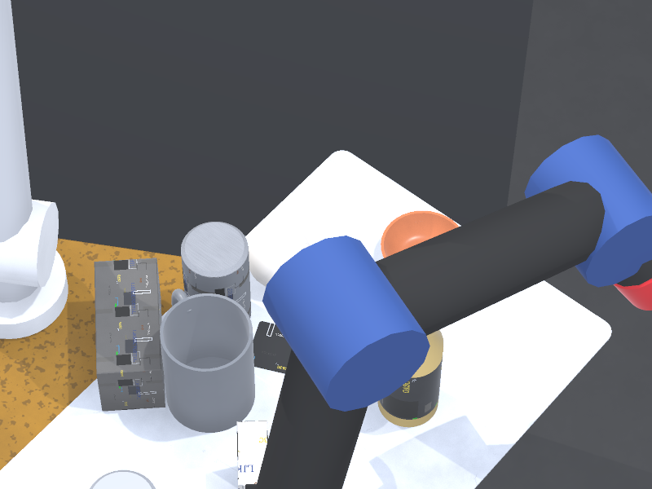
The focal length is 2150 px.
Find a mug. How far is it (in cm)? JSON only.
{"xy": [208, 345], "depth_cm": 214.1}
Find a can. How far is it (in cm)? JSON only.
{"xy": [217, 262], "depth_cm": 208.2}
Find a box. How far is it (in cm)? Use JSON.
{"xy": [129, 334], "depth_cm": 209.3}
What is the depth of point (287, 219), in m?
2.262
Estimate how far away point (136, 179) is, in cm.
274.8
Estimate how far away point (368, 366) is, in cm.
151.6
